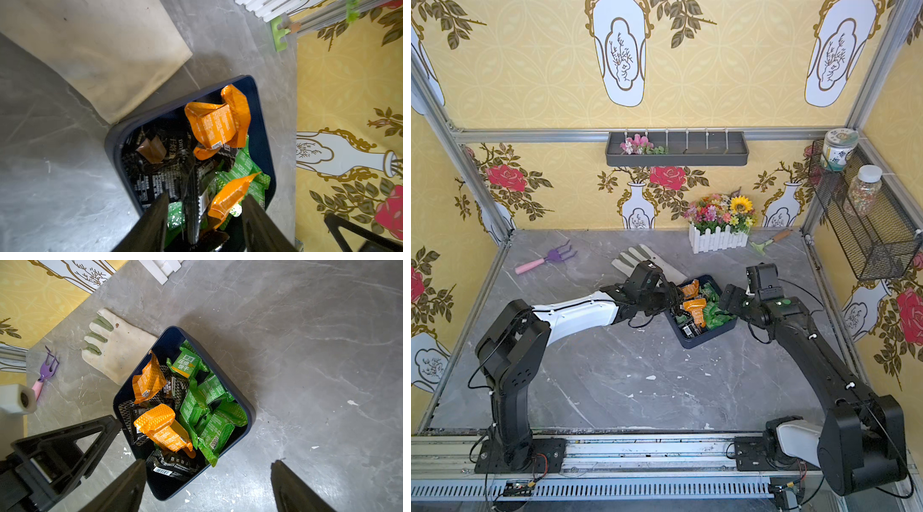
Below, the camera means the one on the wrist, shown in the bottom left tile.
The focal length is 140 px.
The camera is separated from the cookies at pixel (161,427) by 8.0 inches.
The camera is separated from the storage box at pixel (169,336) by 9.3 inches.
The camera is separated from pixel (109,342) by 14.2 inches.
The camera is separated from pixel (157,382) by 8.9 inches.
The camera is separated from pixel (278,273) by 8.7 inches.
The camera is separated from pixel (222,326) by 9.9 inches.
